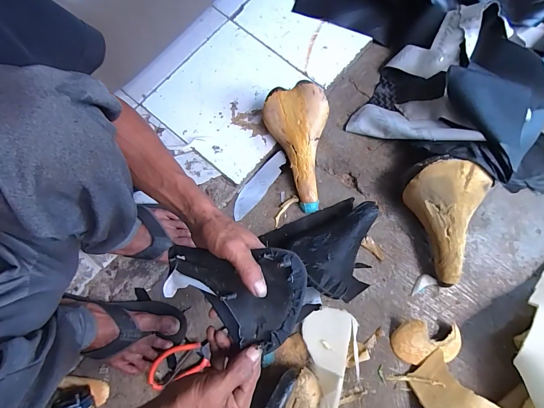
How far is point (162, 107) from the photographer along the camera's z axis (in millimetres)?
696

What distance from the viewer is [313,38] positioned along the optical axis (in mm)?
736

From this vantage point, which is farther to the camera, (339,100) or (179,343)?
(339,100)

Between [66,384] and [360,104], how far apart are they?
0.816 m

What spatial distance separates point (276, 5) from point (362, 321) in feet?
2.400

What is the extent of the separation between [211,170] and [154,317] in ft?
1.008

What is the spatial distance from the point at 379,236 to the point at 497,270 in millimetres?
238

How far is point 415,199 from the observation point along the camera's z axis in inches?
23.24

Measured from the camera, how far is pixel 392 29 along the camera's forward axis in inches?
28.53

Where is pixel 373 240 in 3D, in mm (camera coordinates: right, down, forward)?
(205, 74, 632)

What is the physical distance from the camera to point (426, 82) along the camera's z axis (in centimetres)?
67.7

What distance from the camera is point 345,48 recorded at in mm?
735

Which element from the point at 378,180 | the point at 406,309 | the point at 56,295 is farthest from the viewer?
the point at 378,180

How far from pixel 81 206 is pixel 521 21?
910 mm

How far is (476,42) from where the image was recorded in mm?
621

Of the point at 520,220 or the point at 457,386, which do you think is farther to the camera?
the point at 520,220

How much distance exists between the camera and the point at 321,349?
1.892ft

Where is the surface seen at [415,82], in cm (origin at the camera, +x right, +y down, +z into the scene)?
(31.7, -26.9, 69.1)

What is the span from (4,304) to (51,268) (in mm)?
88

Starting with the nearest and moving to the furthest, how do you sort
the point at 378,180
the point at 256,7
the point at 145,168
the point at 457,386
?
the point at 145,168
the point at 457,386
the point at 378,180
the point at 256,7

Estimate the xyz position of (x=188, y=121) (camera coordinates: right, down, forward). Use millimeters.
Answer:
(-183, -181, 688)

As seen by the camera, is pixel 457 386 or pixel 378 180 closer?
pixel 457 386

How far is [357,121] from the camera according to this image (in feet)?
2.246
